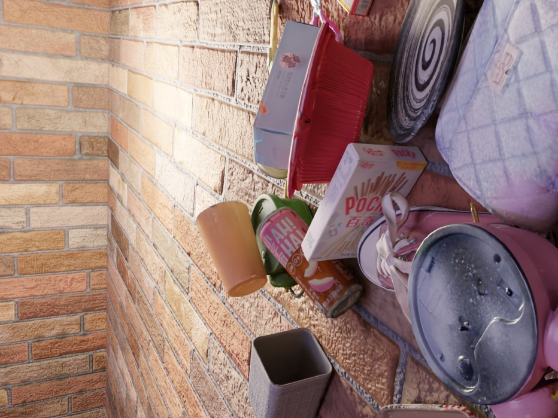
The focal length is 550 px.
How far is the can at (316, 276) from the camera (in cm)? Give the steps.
Endpoints: (268, 216), (350, 308)
Real span ≈ 15.3 cm
Span in the image = √((350 - 268)² + (308 - 216)²) = 123 px
Depth = focal length × real span / span in the image = 550 × 15.3 / 123 = 68.4 cm
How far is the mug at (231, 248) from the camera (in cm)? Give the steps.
Endpoints: (216, 203), (254, 292)
Real span ≈ 13.8 cm
Span in the image = √((254 - 216)² + (292 - 203)²) = 97 px
Depth = focal length × real span / span in the image = 550 × 13.8 / 97 = 78.2 cm
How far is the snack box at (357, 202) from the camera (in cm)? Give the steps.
Endpoints: (306, 257), (420, 151)
Real span ≈ 16.8 cm
Span in the image = √((420 - 306)² + (257 - 151)²) = 156 px
Depth = focal length × real span / span in the image = 550 × 16.8 / 156 = 59.2 cm
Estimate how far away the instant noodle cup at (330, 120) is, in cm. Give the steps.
Endpoints: (328, 23), (288, 196)
Real span ≈ 19.3 cm
Span in the image = √((328 - 288)² + (196 - 23)²) = 178 px
Depth = focal length × real span / span in the image = 550 × 19.3 / 178 = 59.6 cm
